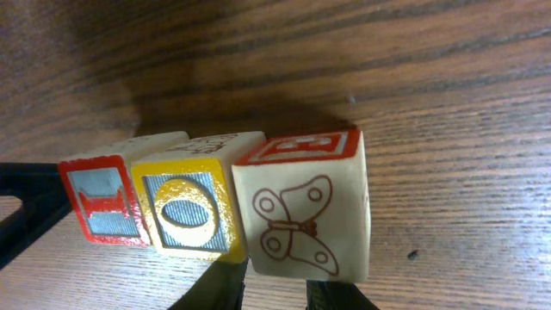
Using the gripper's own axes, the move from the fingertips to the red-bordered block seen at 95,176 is 53 millimetres to the left, 30 millimetres up and 1 millimetre forward.
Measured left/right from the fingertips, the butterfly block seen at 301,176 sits 7 millimetres to the right.
